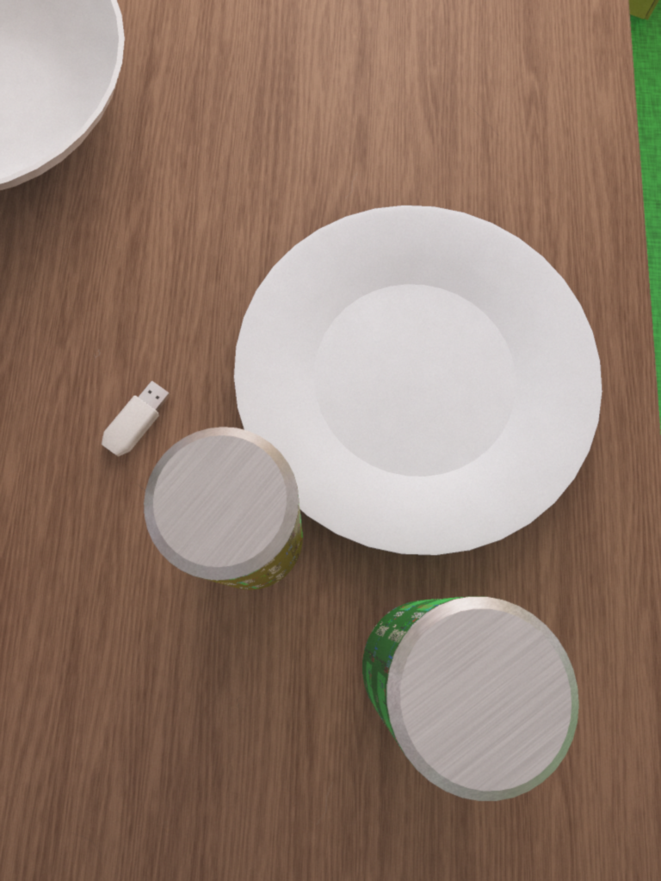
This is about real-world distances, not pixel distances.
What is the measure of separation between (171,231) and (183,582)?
0.20 meters

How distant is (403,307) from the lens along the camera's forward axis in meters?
0.39

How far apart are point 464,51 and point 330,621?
36.5 centimetres

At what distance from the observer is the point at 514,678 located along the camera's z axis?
9.10 inches

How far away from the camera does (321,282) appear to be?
38.5 cm

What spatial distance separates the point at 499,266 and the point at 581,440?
0.11 m

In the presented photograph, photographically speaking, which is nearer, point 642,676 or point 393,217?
point 642,676

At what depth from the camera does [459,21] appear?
1.458 feet

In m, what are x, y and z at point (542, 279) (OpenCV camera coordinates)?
(0.120, -0.091, 0.385)

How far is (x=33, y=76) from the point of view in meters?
0.42

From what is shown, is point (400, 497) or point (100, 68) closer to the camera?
point (400, 497)

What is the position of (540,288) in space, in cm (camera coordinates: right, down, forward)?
(11.8, -8.6, 38.5)

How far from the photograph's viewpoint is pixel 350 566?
0.36 m

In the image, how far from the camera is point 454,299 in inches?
15.46

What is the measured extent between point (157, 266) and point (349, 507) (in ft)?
0.59

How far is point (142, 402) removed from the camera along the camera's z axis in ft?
1.21
